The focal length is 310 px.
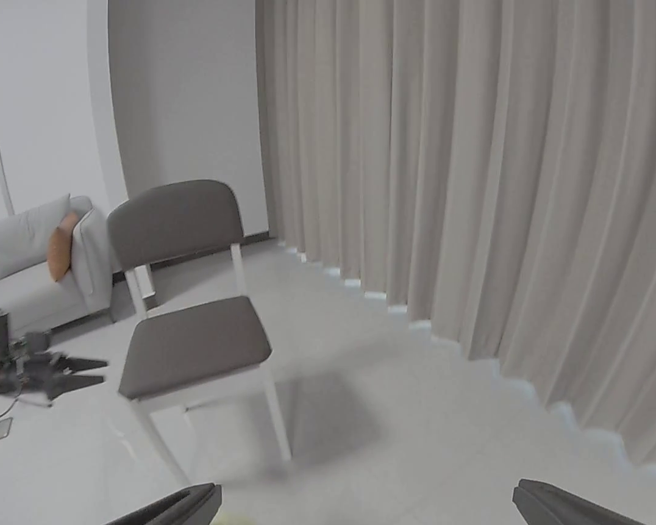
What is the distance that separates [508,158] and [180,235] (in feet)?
3.524

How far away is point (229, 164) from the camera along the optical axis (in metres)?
2.720

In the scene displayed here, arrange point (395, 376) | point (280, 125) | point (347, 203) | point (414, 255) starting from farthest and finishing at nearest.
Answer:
point (280, 125)
point (347, 203)
point (414, 255)
point (395, 376)

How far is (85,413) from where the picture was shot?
105.4 centimetres

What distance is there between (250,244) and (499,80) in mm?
2485

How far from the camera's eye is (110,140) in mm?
1598

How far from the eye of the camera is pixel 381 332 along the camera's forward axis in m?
1.533

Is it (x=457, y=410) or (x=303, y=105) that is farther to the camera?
(x=303, y=105)

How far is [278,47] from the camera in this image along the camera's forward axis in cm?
219.1

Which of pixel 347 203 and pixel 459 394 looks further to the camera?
pixel 347 203

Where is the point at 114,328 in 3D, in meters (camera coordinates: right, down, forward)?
(-1.322, 0.348, 1.730)

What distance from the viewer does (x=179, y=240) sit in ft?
2.944

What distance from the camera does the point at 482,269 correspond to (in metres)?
1.137

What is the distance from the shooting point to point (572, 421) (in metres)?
0.848

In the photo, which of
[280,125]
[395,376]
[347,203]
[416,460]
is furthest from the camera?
[280,125]

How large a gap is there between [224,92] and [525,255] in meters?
2.577

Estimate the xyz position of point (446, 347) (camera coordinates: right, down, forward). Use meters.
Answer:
(0.552, 0.383, 1.365)

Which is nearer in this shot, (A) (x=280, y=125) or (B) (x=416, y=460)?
(B) (x=416, y=460)

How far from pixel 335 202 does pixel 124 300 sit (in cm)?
164.2

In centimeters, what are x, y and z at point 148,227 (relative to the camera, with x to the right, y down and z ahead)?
(-50.8, -11.3, 85.5)

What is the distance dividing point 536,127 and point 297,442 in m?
1.322

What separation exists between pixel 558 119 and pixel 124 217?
4.346ft

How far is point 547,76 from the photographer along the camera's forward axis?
33.31 inches
